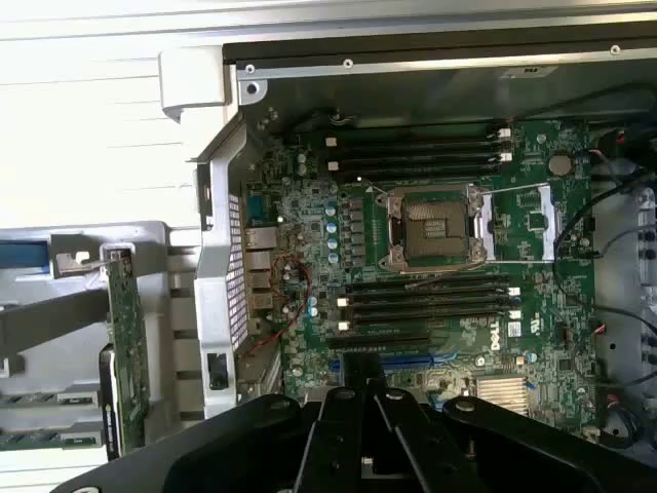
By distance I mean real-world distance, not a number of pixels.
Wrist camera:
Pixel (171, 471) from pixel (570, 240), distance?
Taking depth into account, pixel (171, 471) and pixel (570, 240) are 38 cm apart.

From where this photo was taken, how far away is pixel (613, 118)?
From the viewpoint of this photo, pixel (613, 118) is 36 cm away.

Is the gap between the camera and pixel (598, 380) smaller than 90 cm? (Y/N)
Y

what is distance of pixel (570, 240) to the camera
Looking through the camera, pixel (570, 240) is about 36 cm away.

